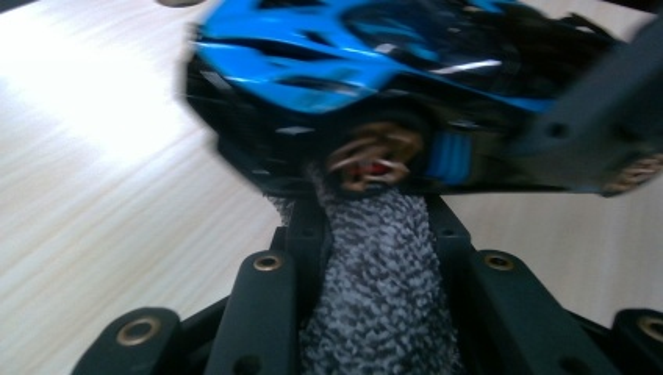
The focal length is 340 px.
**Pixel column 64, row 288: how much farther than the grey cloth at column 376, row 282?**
Close to 8.3 cm.

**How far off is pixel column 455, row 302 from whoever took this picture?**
7.1 cm, roughly.

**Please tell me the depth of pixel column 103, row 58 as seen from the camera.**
I'd say 24.6 cm.

